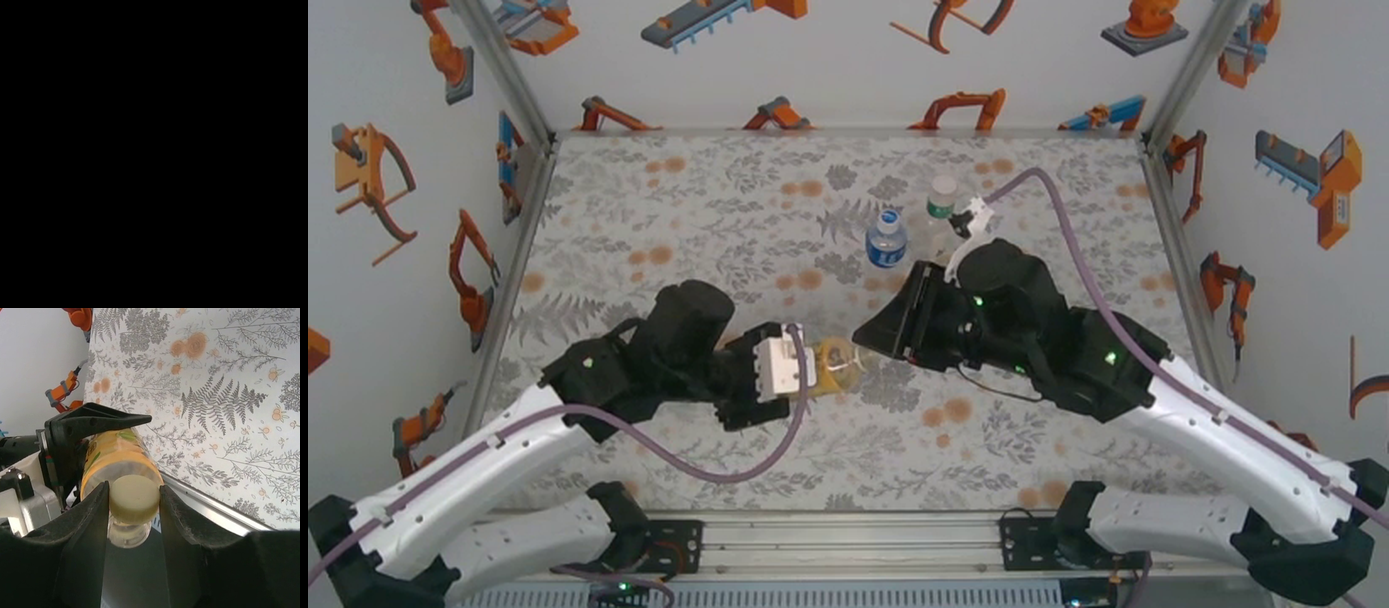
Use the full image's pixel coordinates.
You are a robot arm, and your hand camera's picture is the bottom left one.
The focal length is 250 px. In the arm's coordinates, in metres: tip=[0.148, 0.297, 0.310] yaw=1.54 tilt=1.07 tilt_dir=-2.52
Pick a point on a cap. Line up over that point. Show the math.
Cap: at (134, 497)
Spot straight below the gripper: (134, 488)
Gap right in the image ≈ 0.007 m
Gap up in the image ≈ -0.003 m
Image right, in the arm's axes = (cos(yaw), sin(yaw)) = (cos(1.54), sin(1.54)) = (0.031, 1.000)
Image up, in the arm's axes = (-sin(yaw), cos(yaw)) = (-1.000, 0.031)
Move = gap right × image right + gap up × image up = 0.007 × (0.031, 1.000) + (-0.003) × (-1.000, 0.031) = (0.003, 0.007) m
Goal = tip + move = (0.148, 0.297) + (0.003, 0.007) = (0.151, 0.304) m
Distance to move = √(0.003² + 0.007²) = 0.008 m
Lined up before the move (within 0.02 m)? 0.008 < 0.02, so yes
